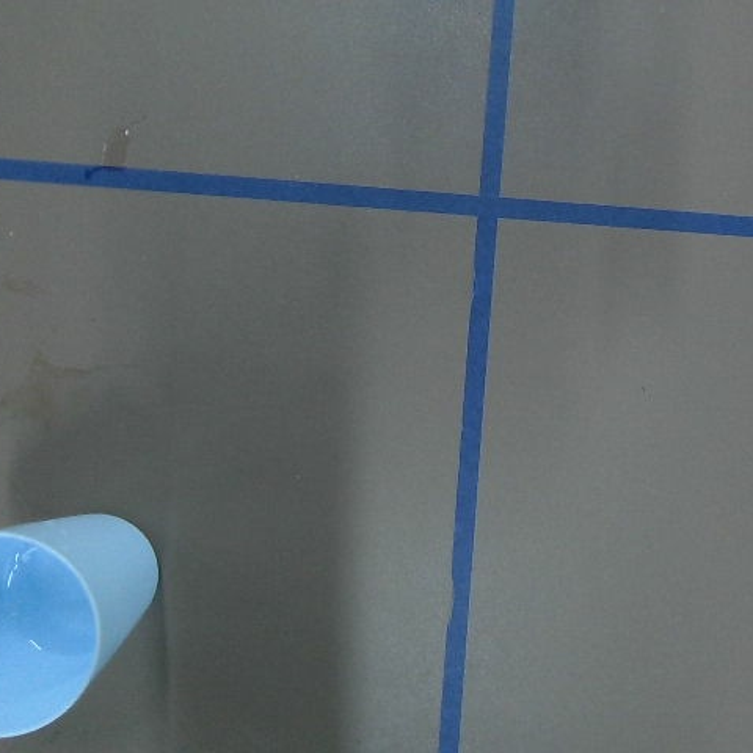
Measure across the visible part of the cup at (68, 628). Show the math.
True size ≈ 7.9 cm
Edge pixels: (68, 516), (68, 711)
Size in pixels = 711 - 516 = 195 px
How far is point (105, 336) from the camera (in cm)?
35.1
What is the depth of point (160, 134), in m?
0.351
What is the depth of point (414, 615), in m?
0.362
